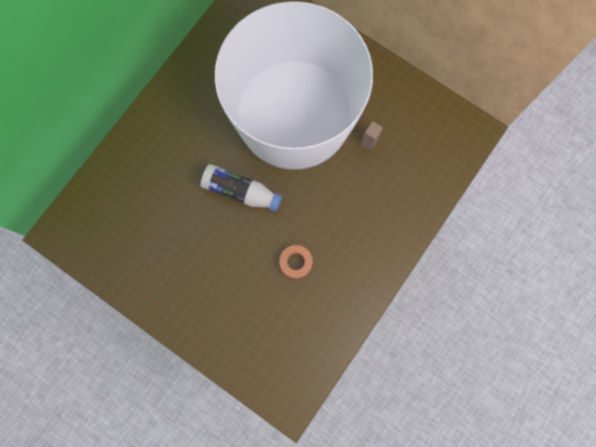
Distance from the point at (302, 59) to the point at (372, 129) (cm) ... 21.2
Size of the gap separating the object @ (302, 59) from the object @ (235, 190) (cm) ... 4.3
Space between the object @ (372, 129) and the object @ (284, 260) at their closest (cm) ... 22.4
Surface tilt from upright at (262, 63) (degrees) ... 7
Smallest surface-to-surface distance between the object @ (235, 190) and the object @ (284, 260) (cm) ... 6.9
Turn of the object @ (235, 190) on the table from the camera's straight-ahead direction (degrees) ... 69
